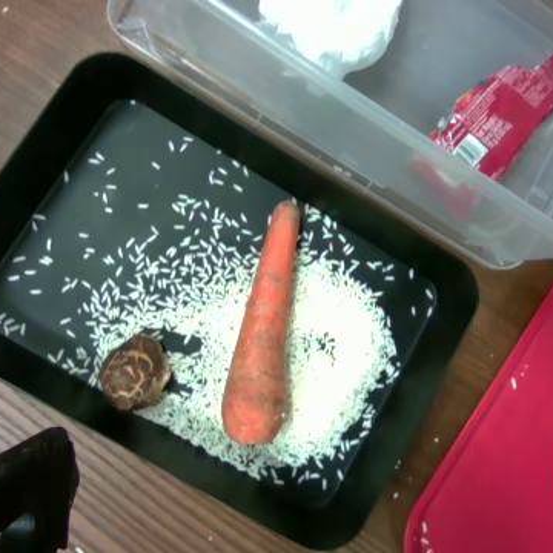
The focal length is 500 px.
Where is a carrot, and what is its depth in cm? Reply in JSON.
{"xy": [254, 400], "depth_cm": 27.5}
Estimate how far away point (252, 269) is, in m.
0.317
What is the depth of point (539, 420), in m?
0.339
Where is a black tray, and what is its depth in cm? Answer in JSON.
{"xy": [97, 117], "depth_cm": 31.0}
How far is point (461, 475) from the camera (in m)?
0.327
